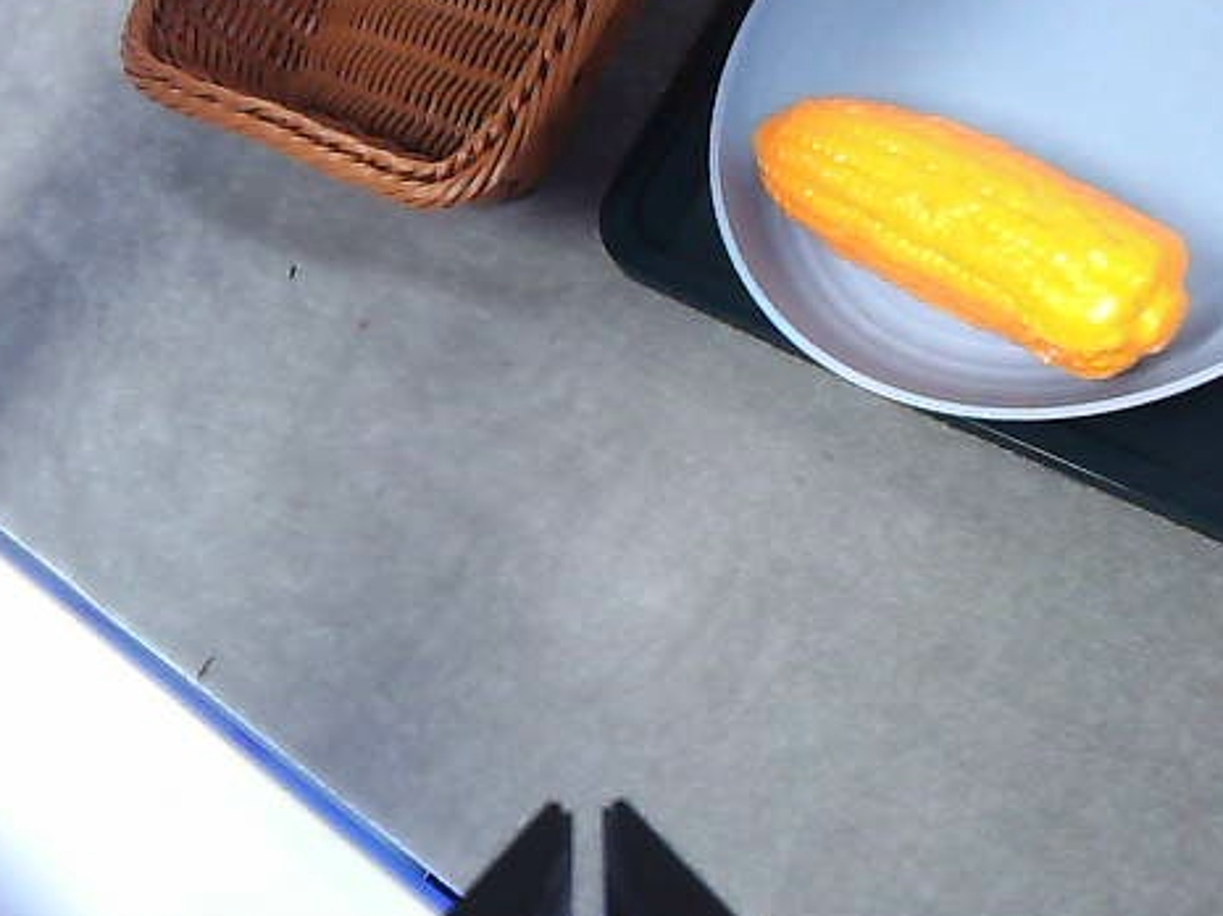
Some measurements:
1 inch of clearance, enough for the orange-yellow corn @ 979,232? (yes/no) No.
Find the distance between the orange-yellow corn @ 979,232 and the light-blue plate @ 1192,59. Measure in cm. 10 centimetres.
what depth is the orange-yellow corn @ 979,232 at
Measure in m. 0.32 metres.
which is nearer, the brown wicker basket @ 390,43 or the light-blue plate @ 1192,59 The light-blue plate.
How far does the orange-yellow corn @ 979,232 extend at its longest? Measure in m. 0.14 metres.
